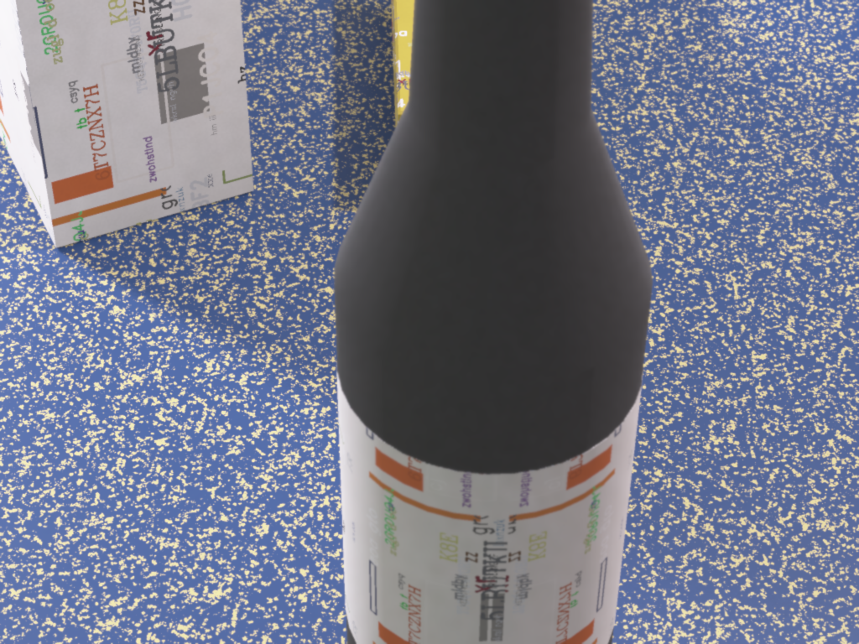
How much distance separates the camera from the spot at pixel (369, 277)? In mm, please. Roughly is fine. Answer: 366 millimetres.
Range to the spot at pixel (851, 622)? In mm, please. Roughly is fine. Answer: 497 millimetres.
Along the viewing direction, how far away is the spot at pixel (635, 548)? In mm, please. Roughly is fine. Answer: 513 millimetres.
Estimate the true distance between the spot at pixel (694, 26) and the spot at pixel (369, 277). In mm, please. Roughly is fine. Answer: 334 millimetres.
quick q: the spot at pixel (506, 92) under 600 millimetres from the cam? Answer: Yes.
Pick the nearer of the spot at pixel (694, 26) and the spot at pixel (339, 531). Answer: The spot at pixel (339, 531).
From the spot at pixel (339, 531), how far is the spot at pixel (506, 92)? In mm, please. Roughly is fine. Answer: 207 millimetres.
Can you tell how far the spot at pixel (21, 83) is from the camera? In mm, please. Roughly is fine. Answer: 562 millimetres.
